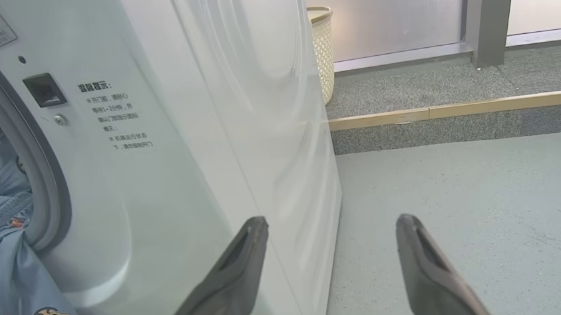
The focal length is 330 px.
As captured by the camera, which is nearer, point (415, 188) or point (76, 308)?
point (76, 308)

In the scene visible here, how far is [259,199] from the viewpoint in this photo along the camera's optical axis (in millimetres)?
341

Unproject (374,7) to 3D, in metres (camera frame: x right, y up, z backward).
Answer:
(0.305, 0.493, -1.064)

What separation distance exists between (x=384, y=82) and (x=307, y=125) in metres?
0.634

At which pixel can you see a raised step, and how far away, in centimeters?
(539, 106), 79.5 centimeters

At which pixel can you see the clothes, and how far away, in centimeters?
[0, 286], 36.6 centimeters

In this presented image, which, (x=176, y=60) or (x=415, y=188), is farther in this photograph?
(x=415, y=188)

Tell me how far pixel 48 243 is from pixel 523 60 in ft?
4.081

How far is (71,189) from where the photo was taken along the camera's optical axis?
32.4cm

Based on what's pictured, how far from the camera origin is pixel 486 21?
0.917 m

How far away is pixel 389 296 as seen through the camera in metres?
0.567

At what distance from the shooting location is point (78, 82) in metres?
0.228

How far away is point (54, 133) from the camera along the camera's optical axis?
28.6 cm

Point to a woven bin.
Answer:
[322,50]

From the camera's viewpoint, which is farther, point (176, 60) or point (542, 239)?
point (542, 239)

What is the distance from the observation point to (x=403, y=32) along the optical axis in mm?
1088

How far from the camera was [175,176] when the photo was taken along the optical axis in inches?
10.10

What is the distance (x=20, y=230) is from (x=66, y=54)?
261mm

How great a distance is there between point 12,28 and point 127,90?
9.1 centimetres

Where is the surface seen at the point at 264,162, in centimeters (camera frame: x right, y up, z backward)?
(-1.7, -0.6, -36.3)
